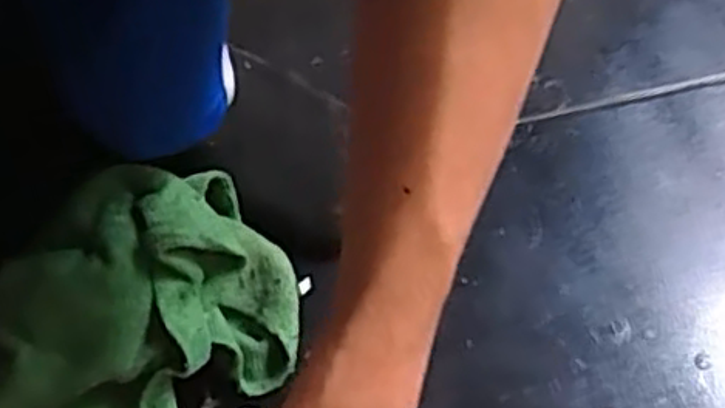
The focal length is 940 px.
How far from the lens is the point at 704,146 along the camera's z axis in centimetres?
60.0

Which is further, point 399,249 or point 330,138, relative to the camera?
point 330,138

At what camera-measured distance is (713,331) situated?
21.08 inches

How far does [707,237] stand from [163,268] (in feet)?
1.055

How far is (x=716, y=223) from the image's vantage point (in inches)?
22.71

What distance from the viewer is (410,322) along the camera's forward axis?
30.3 centimetres

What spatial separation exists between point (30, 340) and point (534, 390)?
0.860ft

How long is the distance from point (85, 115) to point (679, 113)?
36.5 centimetres

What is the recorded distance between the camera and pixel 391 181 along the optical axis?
1.018 feet

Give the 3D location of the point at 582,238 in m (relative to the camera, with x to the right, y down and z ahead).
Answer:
(0.129, 0.021, 0.561)

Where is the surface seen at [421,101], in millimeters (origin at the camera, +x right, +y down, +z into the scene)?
(19, -33, 308)

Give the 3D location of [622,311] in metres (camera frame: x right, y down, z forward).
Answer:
(0.147, 0.061, 0.539)

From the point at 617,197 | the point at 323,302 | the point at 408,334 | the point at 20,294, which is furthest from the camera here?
the point at 617,197

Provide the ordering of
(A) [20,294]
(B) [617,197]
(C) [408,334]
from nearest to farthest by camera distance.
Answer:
(C) [408,334] → (A) [20,294] → (B) [617,197]

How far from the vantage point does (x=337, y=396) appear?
11.94 inches

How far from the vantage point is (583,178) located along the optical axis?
0.577 metres

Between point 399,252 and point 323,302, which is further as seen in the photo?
point 323,302

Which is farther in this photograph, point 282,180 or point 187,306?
point 282,180

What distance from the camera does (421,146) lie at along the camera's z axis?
0.306m

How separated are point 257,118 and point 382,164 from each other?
262mm

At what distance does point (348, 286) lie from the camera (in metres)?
0.312

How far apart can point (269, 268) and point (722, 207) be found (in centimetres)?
27.9

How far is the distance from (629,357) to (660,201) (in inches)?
4.22
